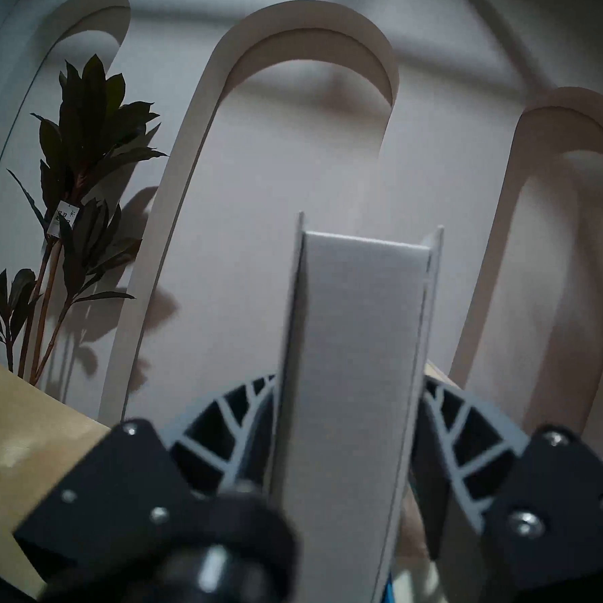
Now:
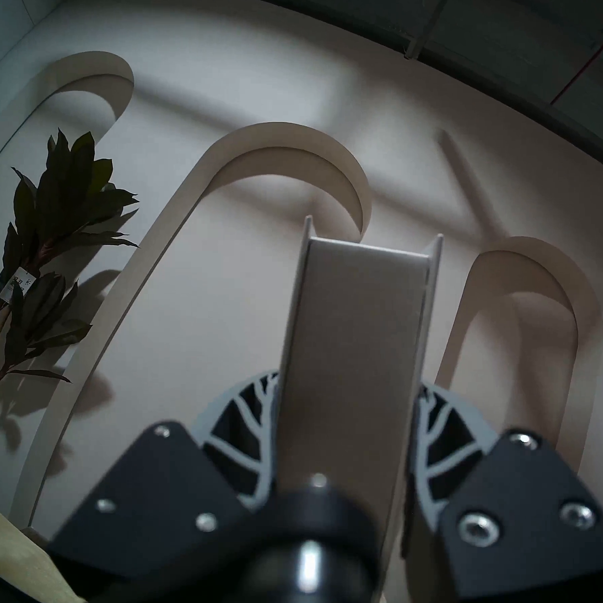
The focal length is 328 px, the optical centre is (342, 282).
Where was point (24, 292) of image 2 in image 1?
[71, 223]
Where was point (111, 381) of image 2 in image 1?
[173, 293]
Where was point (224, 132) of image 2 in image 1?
[229, 26]
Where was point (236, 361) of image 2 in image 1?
[285, 256]
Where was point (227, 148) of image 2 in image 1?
[236, 43]
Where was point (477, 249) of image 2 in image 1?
[521, 103]
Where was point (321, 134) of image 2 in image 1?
[334, 6]
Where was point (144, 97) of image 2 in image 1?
[141, 15]
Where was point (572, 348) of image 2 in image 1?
out of view
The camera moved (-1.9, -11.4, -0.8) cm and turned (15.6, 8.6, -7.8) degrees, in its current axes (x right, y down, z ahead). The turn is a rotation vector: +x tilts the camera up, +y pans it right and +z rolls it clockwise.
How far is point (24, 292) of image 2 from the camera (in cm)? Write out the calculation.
Match in image 1: (71, 223)
Lens distortion: too large to triangulate
Depth by eye ≈ 93.5 cm
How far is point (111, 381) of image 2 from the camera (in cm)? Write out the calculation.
Match in image 1: (173, 293)
Lens distortion: too large to triangulate
Depth by eye ≈ 125.1 cm
